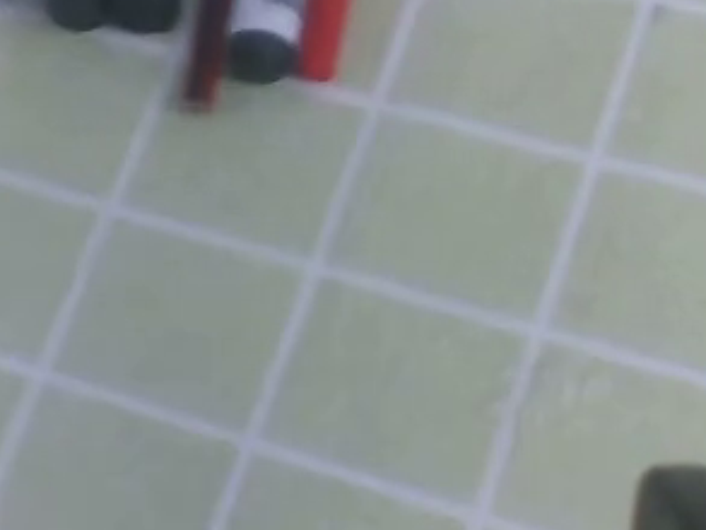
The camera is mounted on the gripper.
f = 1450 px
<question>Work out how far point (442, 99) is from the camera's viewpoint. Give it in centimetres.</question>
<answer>About 32.5 centimetres.</answer>
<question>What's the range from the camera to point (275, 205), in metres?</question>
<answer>About 0.318 metres.</answer>
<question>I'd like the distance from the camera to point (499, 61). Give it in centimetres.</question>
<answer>About 32.8 centimetres.</answer>
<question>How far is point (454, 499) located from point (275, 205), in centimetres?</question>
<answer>About 7.5 centimetres.</answer>
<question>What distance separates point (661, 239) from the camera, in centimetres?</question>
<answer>About 31.0 centimetres.</answer>
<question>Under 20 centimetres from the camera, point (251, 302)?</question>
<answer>No.</answer>
